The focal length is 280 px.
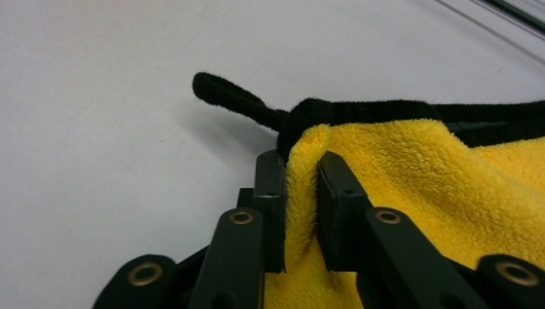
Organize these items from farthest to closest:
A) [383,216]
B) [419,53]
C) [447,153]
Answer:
[419,53], [447,153], [383,216]

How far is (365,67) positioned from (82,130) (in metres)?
0.141

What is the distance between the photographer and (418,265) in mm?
53

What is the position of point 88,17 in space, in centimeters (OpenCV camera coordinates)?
(-9.6, -7.2, 14.5)

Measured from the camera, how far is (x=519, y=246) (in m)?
0.089

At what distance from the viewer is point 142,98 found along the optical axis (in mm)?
128

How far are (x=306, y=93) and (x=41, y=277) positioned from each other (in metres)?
0.128

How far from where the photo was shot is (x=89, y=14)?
14.6 centimetres

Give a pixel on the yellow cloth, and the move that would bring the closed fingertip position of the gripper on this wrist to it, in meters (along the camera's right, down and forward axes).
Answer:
(410, 187), offset (0.040, 0.003, -0.014)

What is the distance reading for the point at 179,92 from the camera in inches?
5.19

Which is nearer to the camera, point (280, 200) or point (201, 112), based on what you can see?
point (280, 200)

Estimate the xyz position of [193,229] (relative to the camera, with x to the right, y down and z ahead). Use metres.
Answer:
(-0.030, 0.028, 0.106)

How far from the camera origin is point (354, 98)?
142 mm

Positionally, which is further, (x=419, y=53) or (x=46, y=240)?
(x=419, y=53)

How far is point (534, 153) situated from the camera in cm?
11.8

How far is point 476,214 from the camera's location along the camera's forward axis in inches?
3.62

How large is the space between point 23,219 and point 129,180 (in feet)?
0.121

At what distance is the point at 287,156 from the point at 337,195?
0.028 meters
